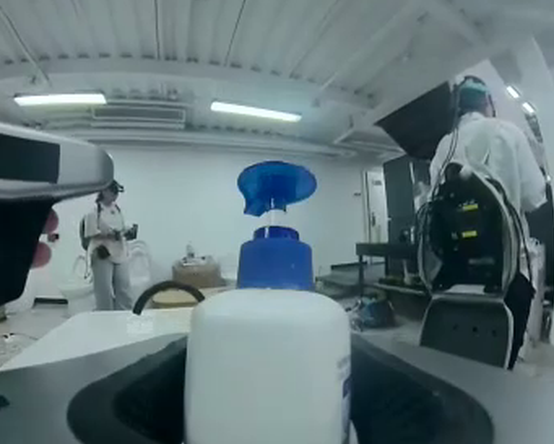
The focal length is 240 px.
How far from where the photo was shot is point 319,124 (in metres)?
3.845

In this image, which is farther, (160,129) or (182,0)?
(160,129)

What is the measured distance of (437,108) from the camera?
2693 millimetres

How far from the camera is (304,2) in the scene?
159.3cm

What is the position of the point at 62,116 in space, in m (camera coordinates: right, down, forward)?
(-3.113, -1.509, 2.711)

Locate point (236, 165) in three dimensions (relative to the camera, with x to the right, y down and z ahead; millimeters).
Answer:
(-676, -943, 3975)

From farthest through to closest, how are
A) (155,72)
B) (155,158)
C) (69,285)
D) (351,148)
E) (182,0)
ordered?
1. (351,148)
2. (155,158)
3. (69,285)
4. (155,72)
5. (182,0)

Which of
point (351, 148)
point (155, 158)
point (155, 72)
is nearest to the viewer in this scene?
point (155, 72)

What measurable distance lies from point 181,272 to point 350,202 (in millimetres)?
3372

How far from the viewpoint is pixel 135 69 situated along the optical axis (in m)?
2.055

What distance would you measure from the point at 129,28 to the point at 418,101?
3388mm

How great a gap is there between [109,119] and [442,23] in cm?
395.4

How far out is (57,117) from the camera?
8.823 feet

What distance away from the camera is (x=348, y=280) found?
3864 mm

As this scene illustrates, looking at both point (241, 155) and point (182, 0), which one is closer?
point (182, 0)

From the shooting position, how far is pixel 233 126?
3885 mm

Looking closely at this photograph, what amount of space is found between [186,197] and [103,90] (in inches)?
74.92

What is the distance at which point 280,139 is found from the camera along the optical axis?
13.011 feet

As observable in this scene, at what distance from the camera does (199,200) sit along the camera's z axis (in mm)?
3728

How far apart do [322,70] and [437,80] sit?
132.4 cm

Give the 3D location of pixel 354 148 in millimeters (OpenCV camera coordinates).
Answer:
(1427, -1335, 4259)

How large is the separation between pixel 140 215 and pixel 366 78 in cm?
364.6

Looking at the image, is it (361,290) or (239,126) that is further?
(239,126)
